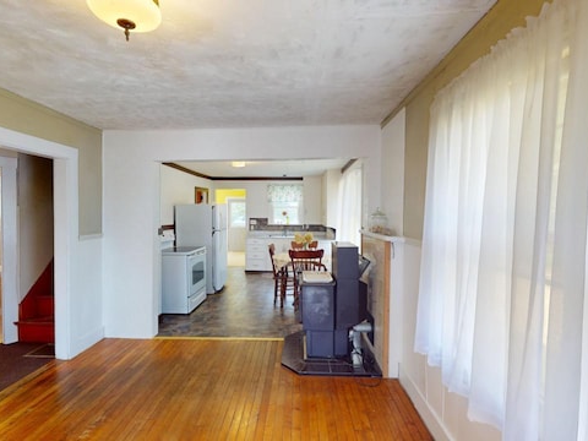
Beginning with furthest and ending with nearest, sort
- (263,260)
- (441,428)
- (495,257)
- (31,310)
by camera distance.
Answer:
(263,260) → (31,310) → (441,428) → (495,257)

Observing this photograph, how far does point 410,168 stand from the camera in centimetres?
268

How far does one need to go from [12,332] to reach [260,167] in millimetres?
4621

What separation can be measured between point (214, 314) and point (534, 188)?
4253 millimetres

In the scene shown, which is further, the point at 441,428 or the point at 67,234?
the point at 67,234

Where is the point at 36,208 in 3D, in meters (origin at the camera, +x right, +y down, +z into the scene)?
(-2.93, -0.13, 3.75)

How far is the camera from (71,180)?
10.7 feet

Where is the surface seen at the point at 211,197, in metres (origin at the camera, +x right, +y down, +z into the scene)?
(-2.08, -0.56, 8.41)

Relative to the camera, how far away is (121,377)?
2.90 m

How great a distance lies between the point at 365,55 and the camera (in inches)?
79.7

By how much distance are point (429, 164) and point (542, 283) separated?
3.73 feet

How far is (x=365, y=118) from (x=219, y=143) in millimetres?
1562

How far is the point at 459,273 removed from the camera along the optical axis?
1.74 meters

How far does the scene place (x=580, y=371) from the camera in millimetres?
946

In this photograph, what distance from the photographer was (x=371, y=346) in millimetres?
3429

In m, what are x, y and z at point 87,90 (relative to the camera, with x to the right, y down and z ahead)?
(-1.57, -0.99, 2.52)

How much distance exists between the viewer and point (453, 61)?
2.00 m

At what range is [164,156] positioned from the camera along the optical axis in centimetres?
373

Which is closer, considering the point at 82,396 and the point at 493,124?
the point at 493,124

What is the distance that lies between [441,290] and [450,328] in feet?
0.71

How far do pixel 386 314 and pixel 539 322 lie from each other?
187 centimetres

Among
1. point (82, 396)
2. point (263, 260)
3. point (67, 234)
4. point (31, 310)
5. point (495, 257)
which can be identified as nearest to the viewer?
point (495, 257)

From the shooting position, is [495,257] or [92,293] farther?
[92,293]
